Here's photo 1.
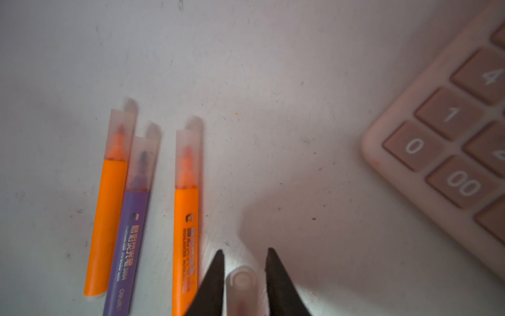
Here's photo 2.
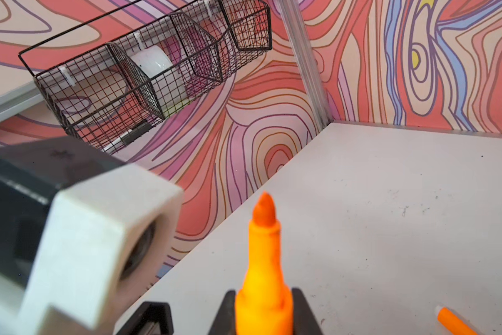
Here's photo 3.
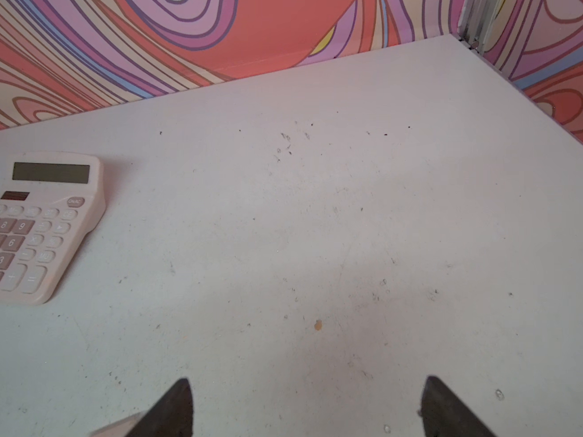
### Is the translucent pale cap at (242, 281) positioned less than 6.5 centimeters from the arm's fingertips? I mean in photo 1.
yep

